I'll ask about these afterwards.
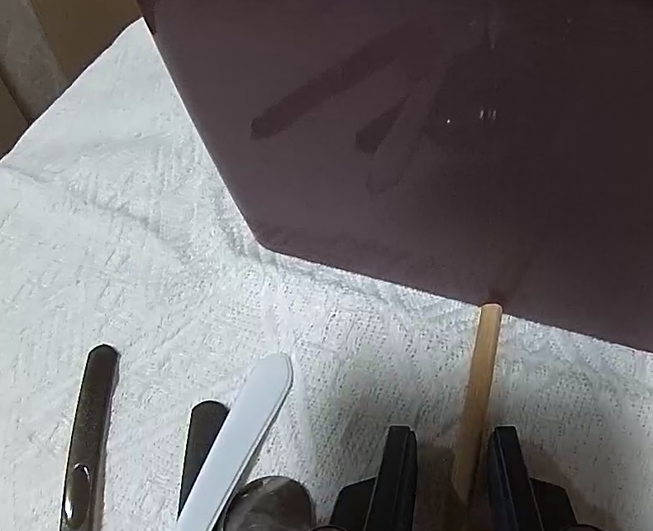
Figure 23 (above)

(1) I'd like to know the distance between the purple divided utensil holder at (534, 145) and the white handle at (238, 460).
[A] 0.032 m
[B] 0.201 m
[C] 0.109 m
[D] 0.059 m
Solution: C
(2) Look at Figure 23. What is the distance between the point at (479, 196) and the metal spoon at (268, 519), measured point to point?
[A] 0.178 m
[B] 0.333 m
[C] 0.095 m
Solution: C
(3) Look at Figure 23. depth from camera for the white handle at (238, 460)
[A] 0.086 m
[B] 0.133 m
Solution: B
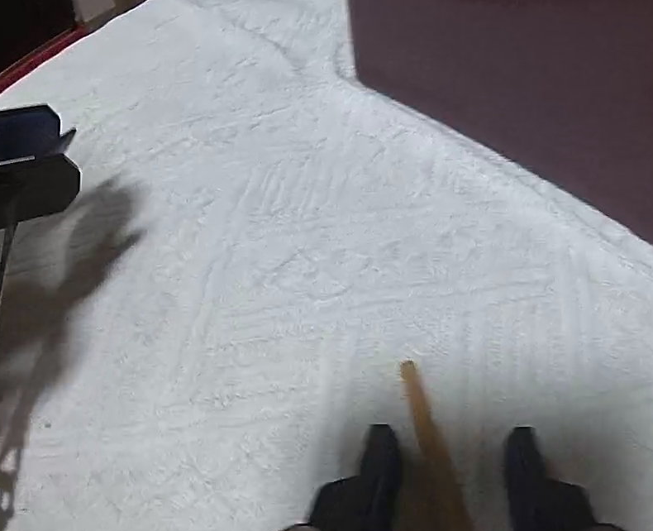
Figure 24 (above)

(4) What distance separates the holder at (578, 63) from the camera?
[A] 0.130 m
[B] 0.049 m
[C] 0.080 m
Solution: A
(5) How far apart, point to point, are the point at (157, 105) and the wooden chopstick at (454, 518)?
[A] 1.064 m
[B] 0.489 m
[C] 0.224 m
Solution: C
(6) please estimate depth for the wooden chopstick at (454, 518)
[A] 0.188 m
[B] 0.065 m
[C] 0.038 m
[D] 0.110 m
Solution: D
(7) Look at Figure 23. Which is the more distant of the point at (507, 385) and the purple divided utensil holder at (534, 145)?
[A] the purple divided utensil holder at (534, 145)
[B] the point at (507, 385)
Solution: B
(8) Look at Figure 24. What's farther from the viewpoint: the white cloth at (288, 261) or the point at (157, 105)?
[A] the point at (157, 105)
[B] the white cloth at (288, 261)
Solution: A
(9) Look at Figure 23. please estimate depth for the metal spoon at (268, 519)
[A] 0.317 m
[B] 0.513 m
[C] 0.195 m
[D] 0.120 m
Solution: D
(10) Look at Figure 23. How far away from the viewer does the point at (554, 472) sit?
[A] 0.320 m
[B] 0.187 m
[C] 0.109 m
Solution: C
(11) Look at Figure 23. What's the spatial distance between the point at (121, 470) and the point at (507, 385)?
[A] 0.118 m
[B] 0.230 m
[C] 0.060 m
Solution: A
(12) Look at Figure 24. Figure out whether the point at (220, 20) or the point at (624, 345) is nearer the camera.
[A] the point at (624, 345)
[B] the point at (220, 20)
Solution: A
